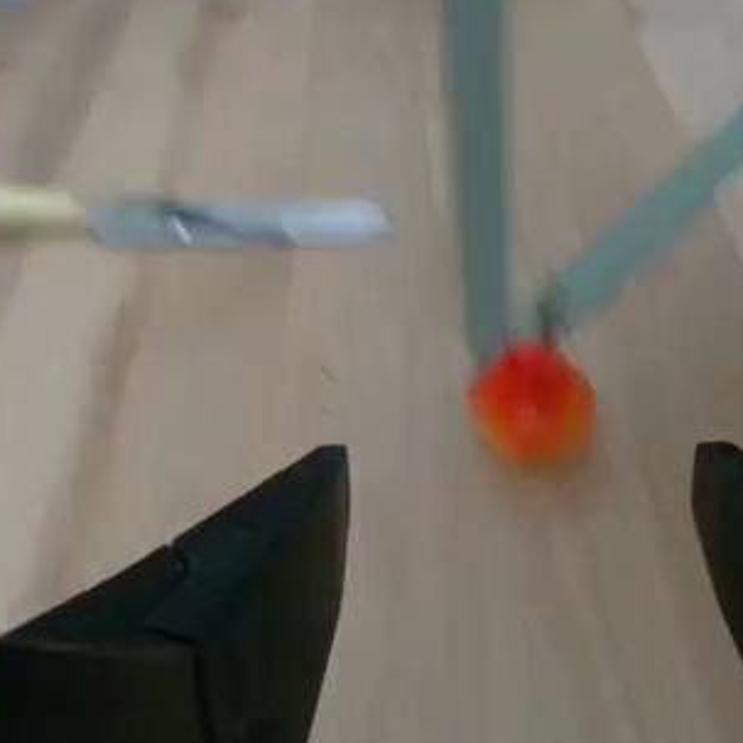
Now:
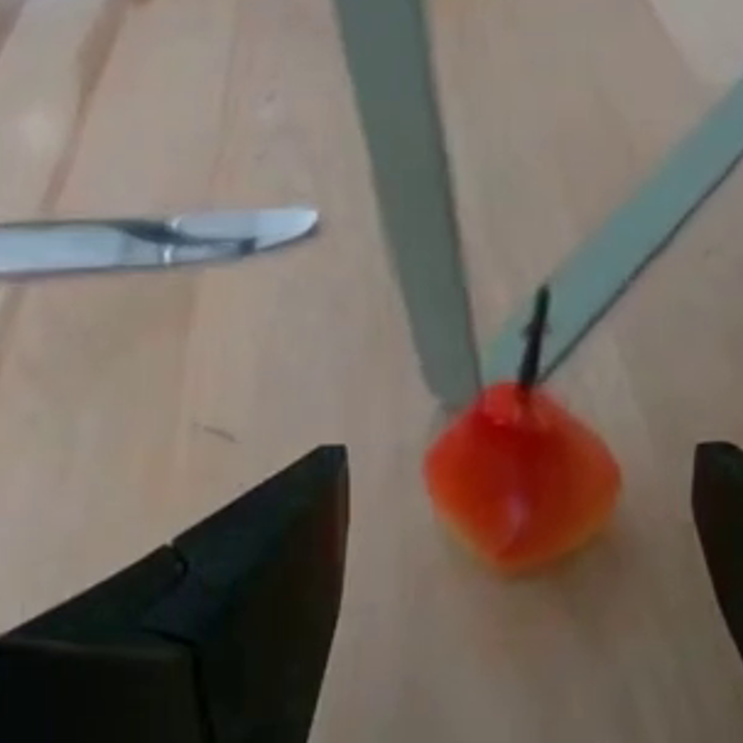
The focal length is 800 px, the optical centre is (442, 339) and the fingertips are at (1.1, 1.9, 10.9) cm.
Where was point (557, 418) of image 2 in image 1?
[563, 366]
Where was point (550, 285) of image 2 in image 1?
[562, 275]
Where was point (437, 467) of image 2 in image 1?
[476, 396]
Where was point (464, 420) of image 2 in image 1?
[496, 364]
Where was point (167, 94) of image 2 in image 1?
[260, 105]
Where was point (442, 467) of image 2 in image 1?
[480, 396]
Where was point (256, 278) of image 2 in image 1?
[340, 260]
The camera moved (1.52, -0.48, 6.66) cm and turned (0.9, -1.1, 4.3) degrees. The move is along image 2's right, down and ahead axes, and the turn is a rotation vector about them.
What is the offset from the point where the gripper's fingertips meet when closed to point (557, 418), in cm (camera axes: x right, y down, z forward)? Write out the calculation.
In image 1: (563, 366)
Lens distortion: small
Without the rotation = (563, 366) rotated by (-0.9, 1.1, -4.3) degrees = (581, 369)
Parallax in y = 369 - 418 = -49 px
Pixels from centre = 369 - 339 = 30 px
Depth = (focal length * move down - pixels from centre * move ahead) / parallax = (800 * (-0.48) - 30 * 6.66) / (-49) = (-384 - 199.8) / (-49) = -583.8 / (-49) = 11.9 cm
Right of the camera = (x - centre x) * depth / focal length = (557 - 442) * 11.9 / 800 = 1.7 cm
Down from the camera = (y - centre y) * depth / focal length = (418 - 339) * 11.9 / 800 = 1.2 cm
Offset = (right, down, depth) - fingertips = (1.7, 1.2, 11.9) - (1.1, 1.9, 10.9) = (0.6, -0.7, 1.0) cm
If I closed now, would that point be between the fingertips? maybe
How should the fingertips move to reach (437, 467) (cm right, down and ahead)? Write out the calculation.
In image 1: (476, 396)
Lens distortion: small
Without the rotation = (476, 396) rotated by (-0.9, 1.1, -4.3) degrees = (496, 405)
Parallax in y = 405 - 467 = -62 px
Pixels from centre = 405 - 339 = 66 px
Depth = (focal length * move down - pixels from centre * move ahead) / parallax = (800 * (-0.48) - 66 * 6.66) / (-62) = (-384 - 439.56) / (-62) = -823.56 / (-62) = 13.3 cm
Right of the camera = (x - centre x) * depth / focal length = (437 - 442) * 13.3 / 800 = -0.1 cm
Down from the camera = (y - centre y) * depth / focal length = (467 - 339) * 13.3 / 800 = 2.1 cm
Offset = (right, down, depth) - fingertips = (-0.1, 2.1, 13.3) - (1.1, 1.9, 10.9) = (-1.2, 0.2, 2.4) cm
If I closed now, would that point be between the fingertips? no
